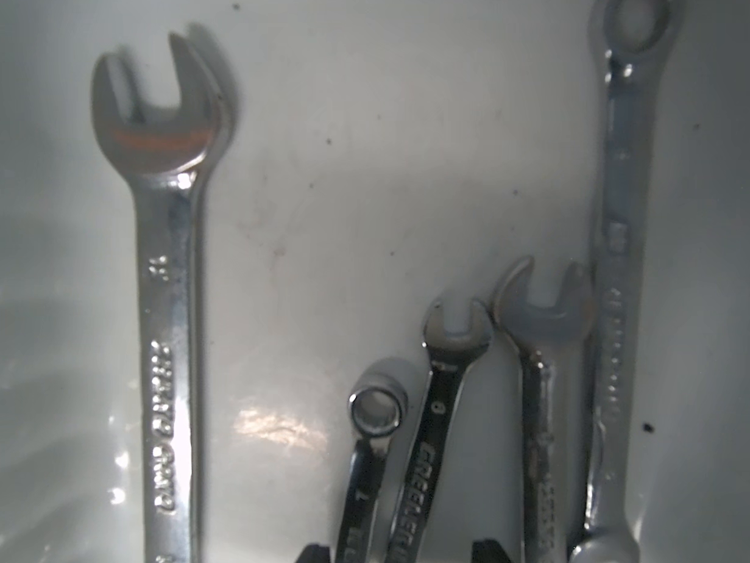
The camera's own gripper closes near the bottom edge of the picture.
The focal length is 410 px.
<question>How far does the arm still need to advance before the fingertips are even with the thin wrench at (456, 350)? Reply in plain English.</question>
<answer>The forward offset of the thin wrench at (456, 350) from the gripper's fingertips along the approach axis is 0.016 m.</answer>
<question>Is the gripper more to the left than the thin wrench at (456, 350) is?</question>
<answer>yes</answer>
